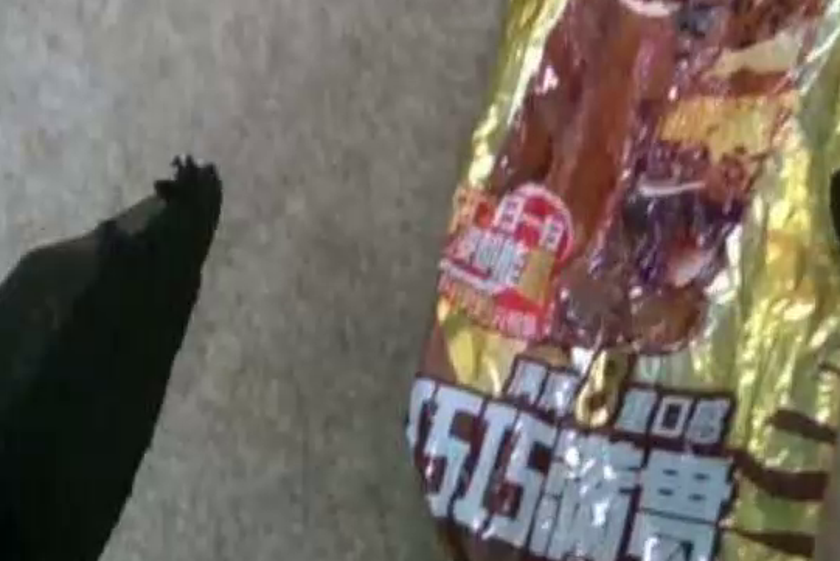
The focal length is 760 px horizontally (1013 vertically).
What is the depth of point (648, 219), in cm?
13.5
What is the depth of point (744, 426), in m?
0.123
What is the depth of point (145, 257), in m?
0.098
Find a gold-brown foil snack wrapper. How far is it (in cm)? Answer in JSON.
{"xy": [631, 389], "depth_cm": 12.8}
